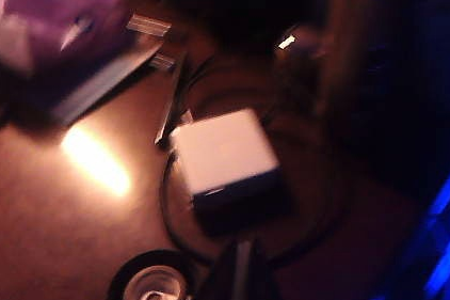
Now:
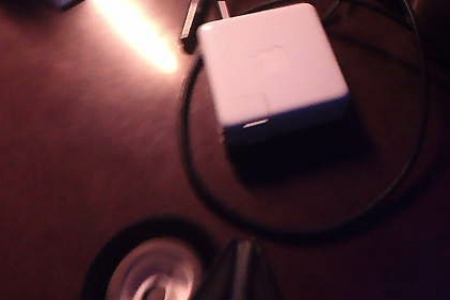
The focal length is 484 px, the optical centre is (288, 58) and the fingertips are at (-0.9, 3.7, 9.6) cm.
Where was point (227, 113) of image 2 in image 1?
[195, 185]
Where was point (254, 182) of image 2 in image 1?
[214, 234]
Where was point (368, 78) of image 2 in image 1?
[293, 158]
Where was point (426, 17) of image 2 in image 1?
[326, 115]
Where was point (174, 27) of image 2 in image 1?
[149, 135]
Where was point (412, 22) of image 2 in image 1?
[318, 119]
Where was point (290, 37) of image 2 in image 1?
[237, 132]
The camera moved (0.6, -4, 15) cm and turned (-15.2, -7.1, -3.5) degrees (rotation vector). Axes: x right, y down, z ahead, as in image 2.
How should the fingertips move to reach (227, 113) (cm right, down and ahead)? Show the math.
Match in image 1: (195, 185)
Lens distortion: small
Without the rotation = (195, 185) rotated by (15.2, 7.1, 3.5) degrees = (255, 49)
Parallax in y = 49 − 113 = -64 px
Pixels from centre = 49 − 58 = -9 px
Depth = (focal length × move down − pixels from centre × move ahead) / parallax = (484 × (-4) − (-9) × 15) / (-64) = (-1936 − (-135)) / (-64) = -1801 / (-64) = 28.1 cm
Right of the camera = (x − centre x) × depth / focal length = (227 − 288) × 28.1 / 484 = -3.5 cm
Down from the camera = (y − centre y) × depth / focal length = (113 − 58) × 28.1 / 484 = 3.2 cm
From the fingertips = (right, down, depth) − fingertips = (-3.5, 3.2, 28.1) − (-0.9, 3.7, 9.6) = (-2.6, -0.5, 18.5) cm
Between the fingers? no
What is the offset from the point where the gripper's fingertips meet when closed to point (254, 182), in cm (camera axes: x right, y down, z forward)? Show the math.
Match in image 1: (214, 234)
Lens distortion: small
Without the rotation = (214, 234) rotated by (15.2, 7.1, 3.5) degrees = (271, 95)
Parallax in y = 95 − 182 = -87 px
Pixels from centre = 95 − 58 = 37 px
Depth = (focal length × move down − pixels from centre × move ahead) / parallax = (484 × (-4) − 37 × 15) / (-87) = (-1936 − 555) / (-87) = -2491 / (-87) = 28.6 cm
Right of the camera = (x − centre x) × depth / focal length = (254 − 288) × 28.6 / 484 = -2.0 cm
Down from the camera = (y − centre y) × depth / focal length = (182 − 58) × 28.6 / 484 = 7.3 cm
From the fingertips = (right, down, depth) − fingertips = (-2.0, 7.3, 28.6) − (-0.9, 3.7, 9.6) = (-1.1, 3.6, 19.0) cm
Between the fingers? no
